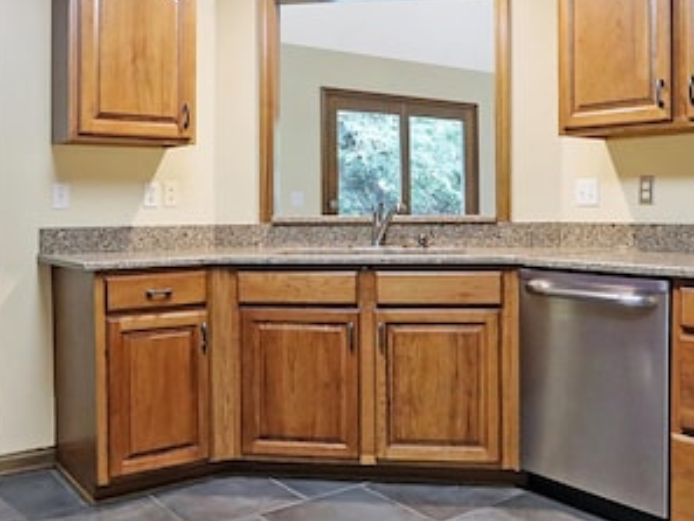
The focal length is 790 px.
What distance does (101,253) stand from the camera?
327 cm

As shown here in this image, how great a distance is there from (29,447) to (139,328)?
84 centimetres

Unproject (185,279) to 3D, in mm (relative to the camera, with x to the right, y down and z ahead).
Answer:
(-604, 62, 2982)

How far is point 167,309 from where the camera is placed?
2953mm

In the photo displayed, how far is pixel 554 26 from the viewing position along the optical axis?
3283mm

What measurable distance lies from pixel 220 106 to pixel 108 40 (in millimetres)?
647

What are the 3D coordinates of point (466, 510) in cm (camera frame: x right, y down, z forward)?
(41, 85, 280)

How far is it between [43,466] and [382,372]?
146cm

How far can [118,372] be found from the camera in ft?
9.42

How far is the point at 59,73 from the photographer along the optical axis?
3.10 metres

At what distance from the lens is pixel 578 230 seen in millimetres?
3302

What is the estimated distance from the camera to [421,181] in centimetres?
362

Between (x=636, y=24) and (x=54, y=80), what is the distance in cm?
227

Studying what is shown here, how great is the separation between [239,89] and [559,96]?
143cm

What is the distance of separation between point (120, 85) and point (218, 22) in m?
0.68

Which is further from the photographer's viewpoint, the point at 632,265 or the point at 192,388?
the point at 192,388

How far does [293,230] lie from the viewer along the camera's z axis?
3569 millimetres

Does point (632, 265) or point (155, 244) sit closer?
point (632, 265)

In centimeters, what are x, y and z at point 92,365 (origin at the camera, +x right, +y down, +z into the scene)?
(-90, 36, 286)

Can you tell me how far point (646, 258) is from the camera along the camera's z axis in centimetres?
272
